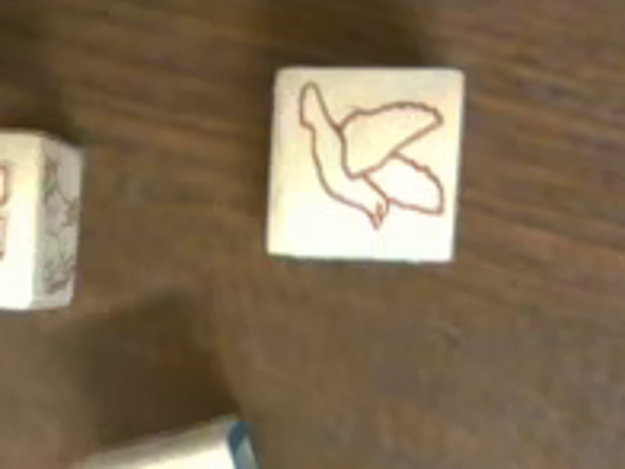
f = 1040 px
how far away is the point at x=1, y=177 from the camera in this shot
Roughly 0.175 meters.
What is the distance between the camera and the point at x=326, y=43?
Roughly 0.206 meters from the viewpoint.
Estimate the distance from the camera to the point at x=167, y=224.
0.205 meters.
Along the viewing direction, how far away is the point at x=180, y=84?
I'd say 0.206 meters.
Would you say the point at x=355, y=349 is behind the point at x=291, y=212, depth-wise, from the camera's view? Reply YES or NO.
YES
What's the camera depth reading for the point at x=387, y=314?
About 0.204 meters.
